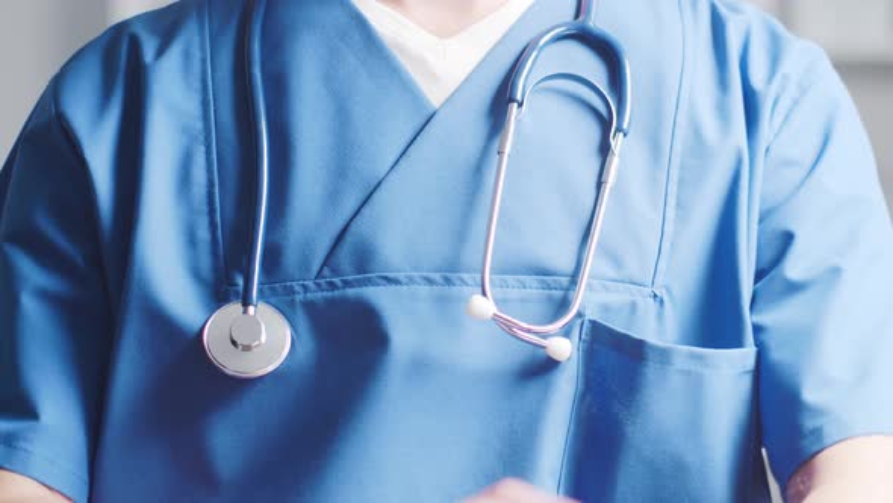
A gripper closing on the stethoscope chest piece at 247,340 needs an opening of about 4.6 cm.
The image puts the stethoscope chest piece at 247,340 at a depth of 95.7 cm.
